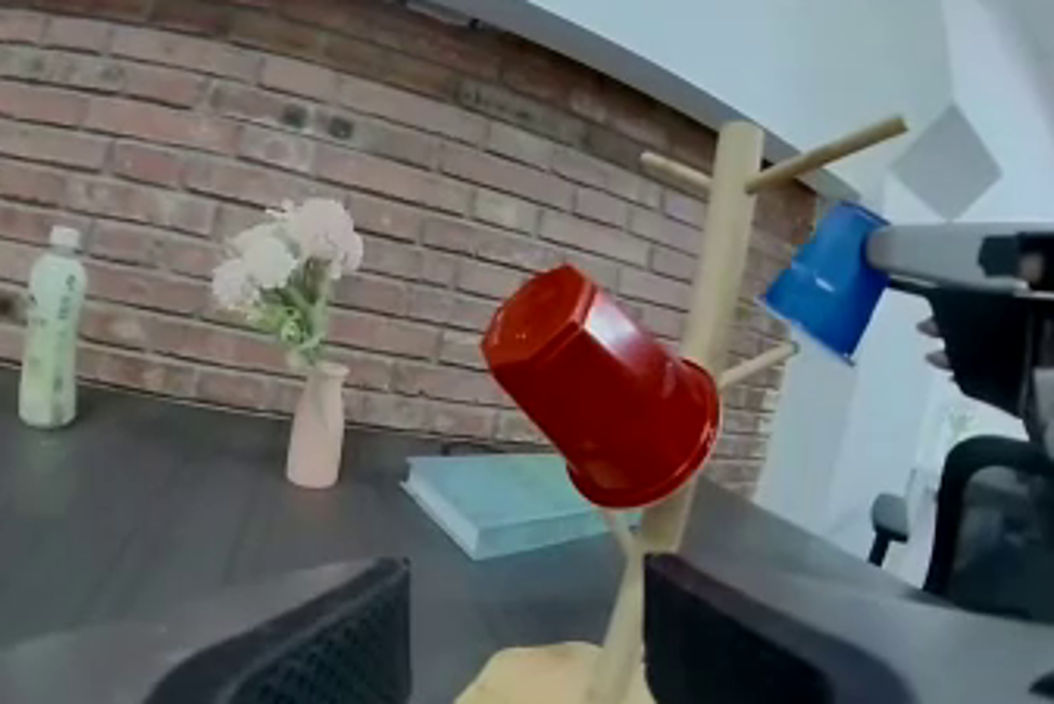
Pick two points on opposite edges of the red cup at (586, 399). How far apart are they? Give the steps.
Real span ~ 5.1 cm
Edge pixels: (547, 439), (651, 335)
Span in the image = sqrt((651 - 547)**2 + (439 - 335)**2) = 147 px
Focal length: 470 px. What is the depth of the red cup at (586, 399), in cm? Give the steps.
Depth = focal length * real span / span in the image = 470 * 5.1 / 147 = 16.3 cm
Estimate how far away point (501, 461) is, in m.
0.597
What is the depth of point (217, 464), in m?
0.451
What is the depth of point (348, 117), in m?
0.656
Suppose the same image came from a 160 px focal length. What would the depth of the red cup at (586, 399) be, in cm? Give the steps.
Depth = focal length * real span / span in the image = 160 * 5.1 / 147 = 5.6 cm
